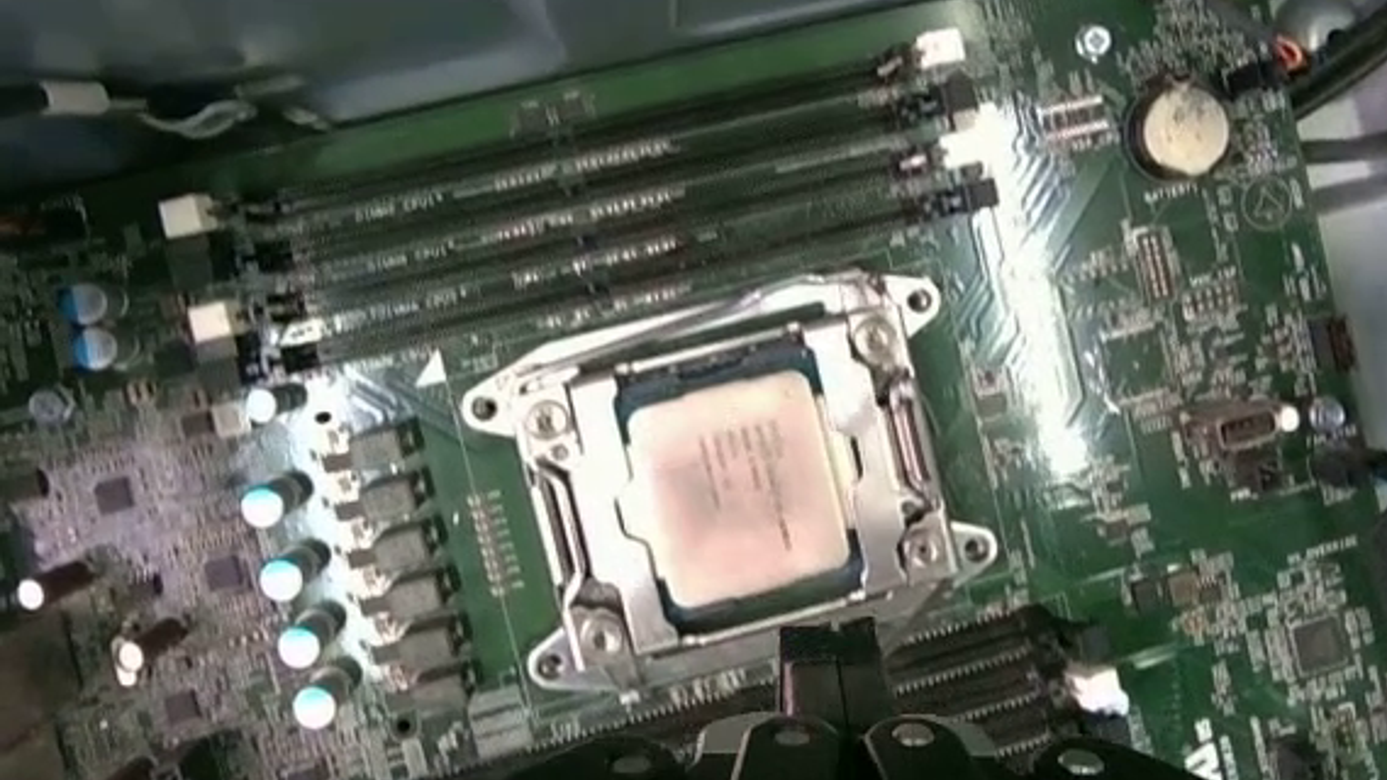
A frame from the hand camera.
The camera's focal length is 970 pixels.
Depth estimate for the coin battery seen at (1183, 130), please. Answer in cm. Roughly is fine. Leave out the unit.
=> 21
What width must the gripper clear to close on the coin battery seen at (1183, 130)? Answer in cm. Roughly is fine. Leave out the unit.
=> 2
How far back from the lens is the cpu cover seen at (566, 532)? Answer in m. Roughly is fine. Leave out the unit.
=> 0.20
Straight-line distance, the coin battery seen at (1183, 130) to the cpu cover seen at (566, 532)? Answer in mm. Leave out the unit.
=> 157
